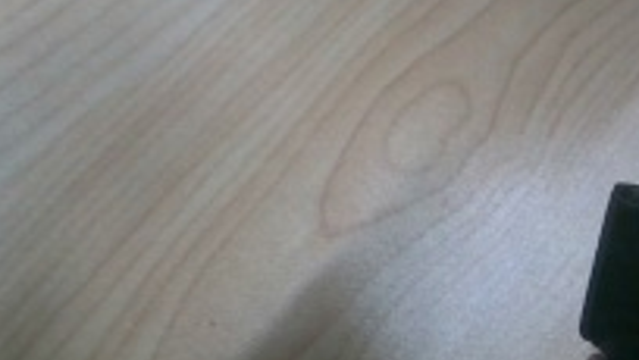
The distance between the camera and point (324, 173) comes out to thirteen centimetres.
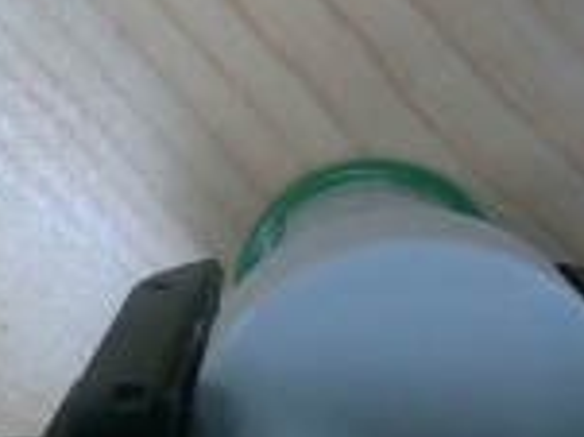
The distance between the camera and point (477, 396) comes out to seven centimetres.
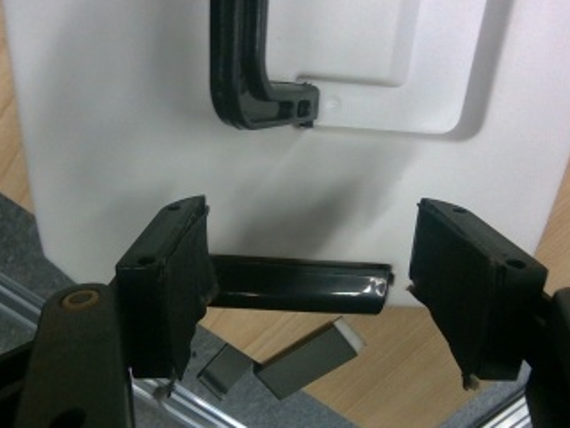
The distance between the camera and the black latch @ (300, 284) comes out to thirteen centimetres.
